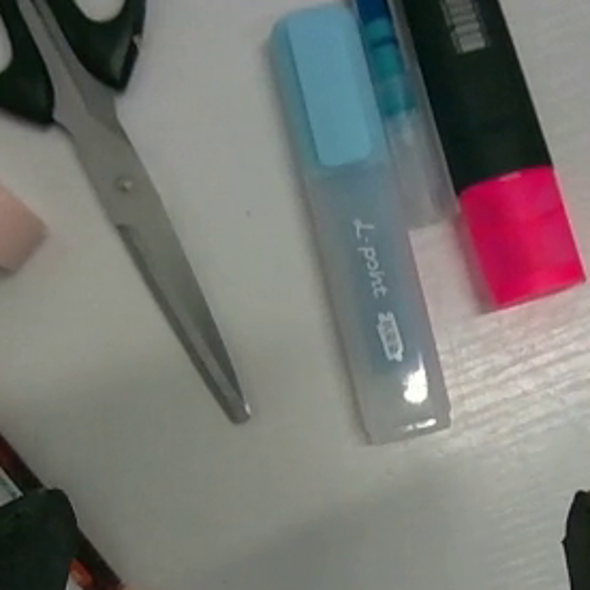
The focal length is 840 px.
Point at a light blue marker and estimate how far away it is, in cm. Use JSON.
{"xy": [364, 244], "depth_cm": 21.7}
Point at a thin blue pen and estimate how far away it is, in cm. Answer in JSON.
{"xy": [375, 20], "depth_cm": 22.2}
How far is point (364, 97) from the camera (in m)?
0.22
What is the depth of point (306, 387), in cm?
22.8
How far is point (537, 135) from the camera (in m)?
0.22
